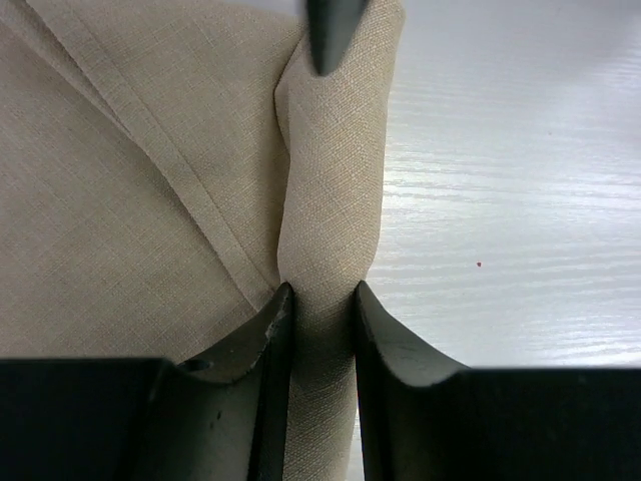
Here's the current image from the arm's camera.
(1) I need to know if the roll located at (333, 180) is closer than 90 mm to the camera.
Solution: No
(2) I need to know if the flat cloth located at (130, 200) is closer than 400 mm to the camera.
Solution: Yes
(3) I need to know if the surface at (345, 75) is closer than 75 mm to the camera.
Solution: No
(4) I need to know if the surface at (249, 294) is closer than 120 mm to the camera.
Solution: No
